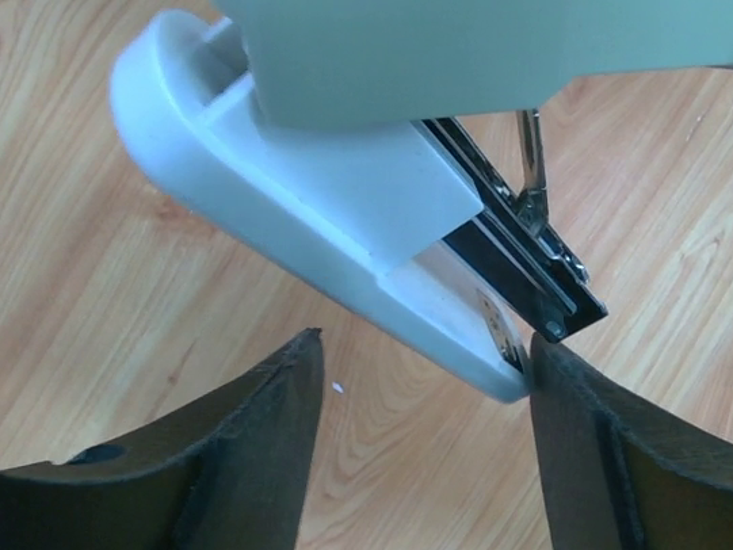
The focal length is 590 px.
[request] I need the depth offset of the spot at 415,472 relative to the spot at 325,229, please. I need it in cm. Just the number.
[reply] 17.5
[request] How much distance separates the camera from the spot at 48,23? I need it in cm. Just the number.
[reply] 24.8
[request] need distance the spot at 369,170 to the spot at 325,229
I need it in cm. Just the number.
[reply] 1.0
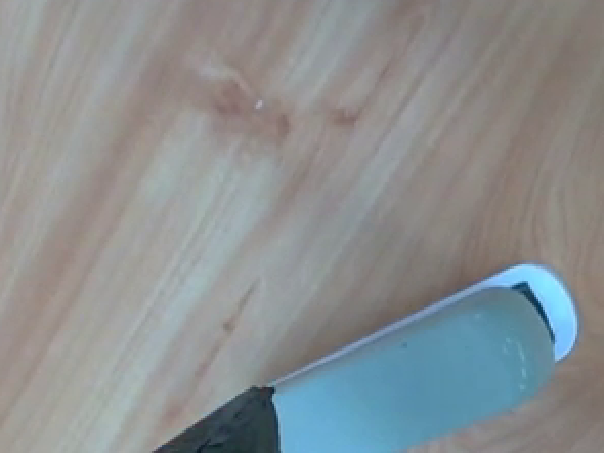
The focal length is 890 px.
[request] How much distance separates the camera from the spot at 396,267? I need it in cm. Just the number.
[reply] 26.6
[request] need distance the spot at 156,316 to the spot at 144,347
I need it in cm. Just the number.
[reply] 1.2
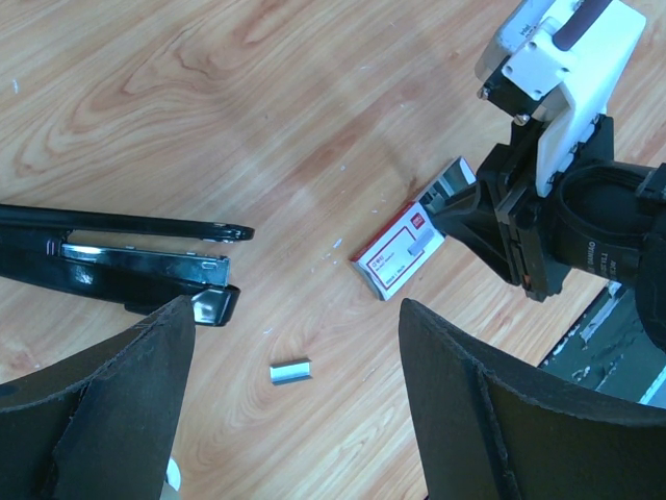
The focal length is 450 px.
[request] How much distance separates the camera from the spot at 273,329? I need it in cm. Just the number.
[reply] 30.9
[request] need distance the spot at 273,329 to the spot at 625,88
I need it in cm. Just the number.
[reply] 40.3
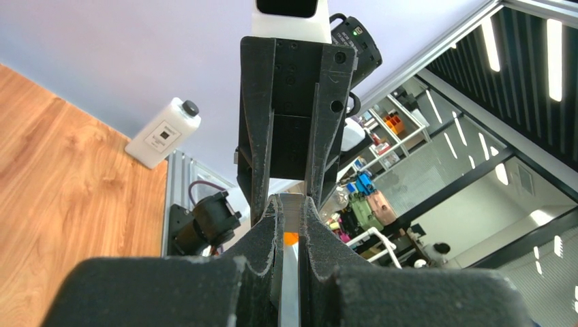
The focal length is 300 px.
[request] How much distance separates the camera from the spot at 396,171? I need it in cm. Just the number.
[reply] 431.6
[request] need distance the spot at 396,171 to the spot at 459,233
I need it in cm. Just the number.
[reply] 115.7
